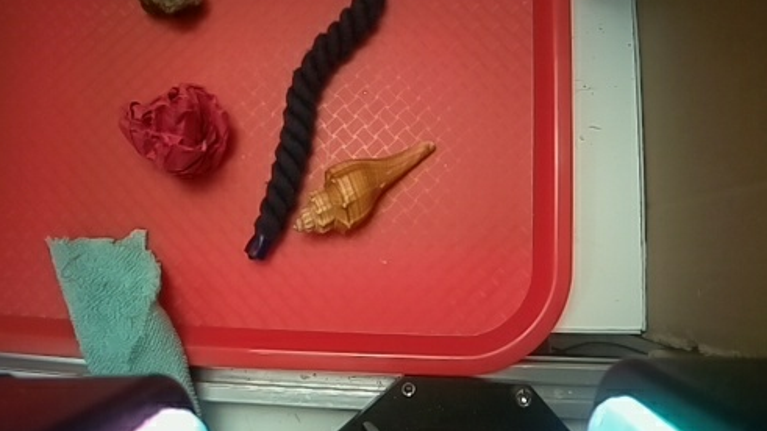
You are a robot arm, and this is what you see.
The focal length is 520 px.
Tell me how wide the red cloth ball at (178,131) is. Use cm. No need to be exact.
approximately 5 cm
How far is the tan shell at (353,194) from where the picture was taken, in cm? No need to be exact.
approximately 26 cm
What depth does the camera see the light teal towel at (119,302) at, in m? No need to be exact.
approximately 0.28 m
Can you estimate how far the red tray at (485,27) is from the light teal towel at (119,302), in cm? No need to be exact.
approximately 26 cm
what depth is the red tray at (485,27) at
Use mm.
approximately 298 mm
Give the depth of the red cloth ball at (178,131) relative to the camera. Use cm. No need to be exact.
approximately 26 cm
